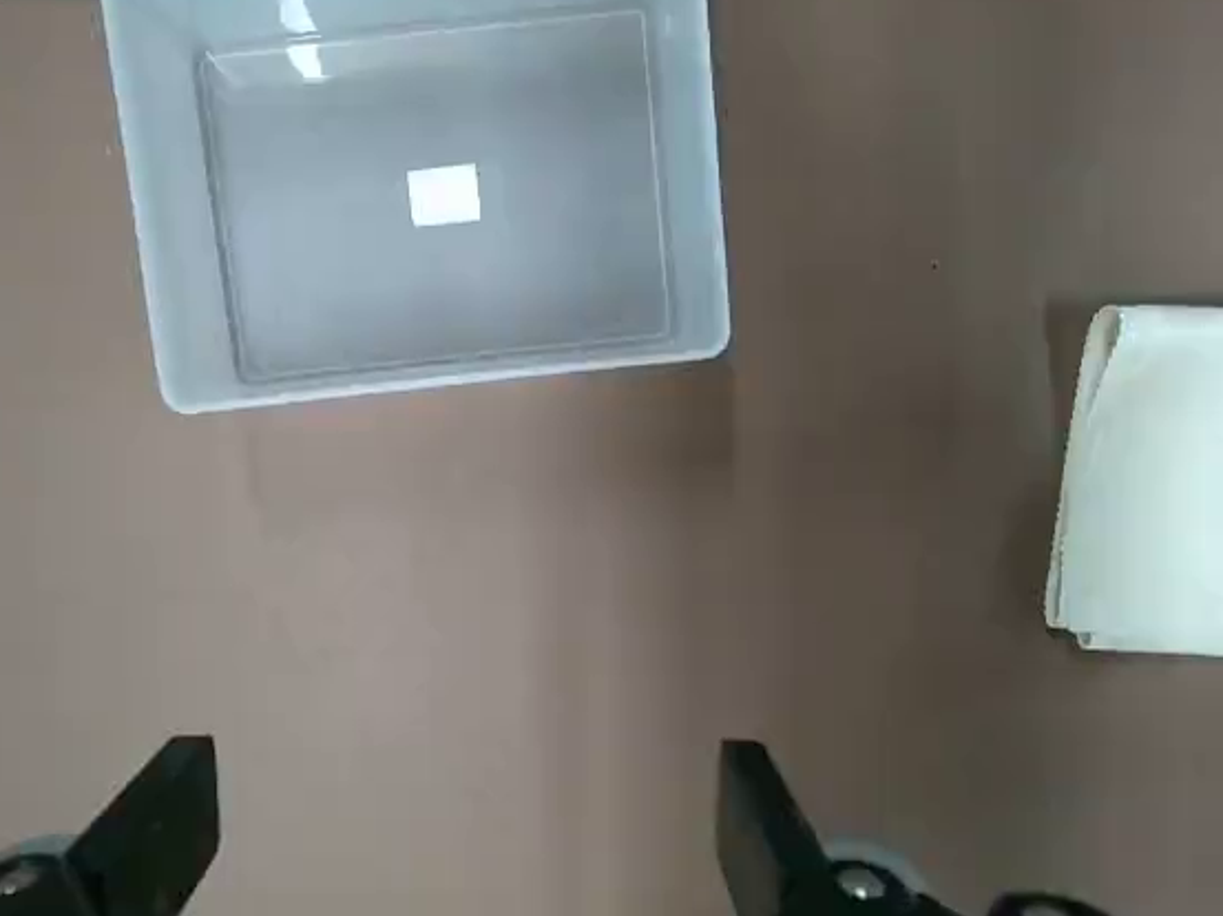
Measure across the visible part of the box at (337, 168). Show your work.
Real span ~ 32.2 cm
Endpoints: (131, 190), (714, 128)
Span in pixels = sqrt((714 - 131)**2 + (190 - 128)**2) = 586 px
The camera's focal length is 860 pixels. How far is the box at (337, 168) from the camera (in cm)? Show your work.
Distance = focal length * real span / span in pixels = 860 * 32.2 / 586 = 47.3 cm
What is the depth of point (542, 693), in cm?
61.1
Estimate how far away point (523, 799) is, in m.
0.622
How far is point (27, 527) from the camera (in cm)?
59.3
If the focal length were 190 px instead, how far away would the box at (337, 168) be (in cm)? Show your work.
Distance = focal length * real span / span in pixels = 190 * 32.2 / 586 = 10.4 cm
